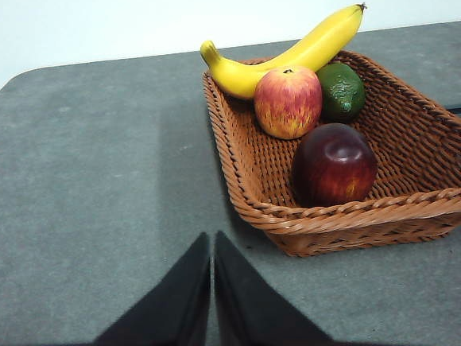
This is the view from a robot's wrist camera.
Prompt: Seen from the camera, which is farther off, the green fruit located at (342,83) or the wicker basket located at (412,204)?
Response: Probably the green fruit.

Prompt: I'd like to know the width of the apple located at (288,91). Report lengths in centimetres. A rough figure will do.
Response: It's about 7 centimetres across.

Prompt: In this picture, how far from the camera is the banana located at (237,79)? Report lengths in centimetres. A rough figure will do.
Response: The camera is 39 centimetres from the banana located at (237,79).

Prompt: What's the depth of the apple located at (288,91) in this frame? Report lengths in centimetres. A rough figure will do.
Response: Depth: 34 centimetres.

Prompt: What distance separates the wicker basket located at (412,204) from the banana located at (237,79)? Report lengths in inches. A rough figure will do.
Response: Just about 9 inches.

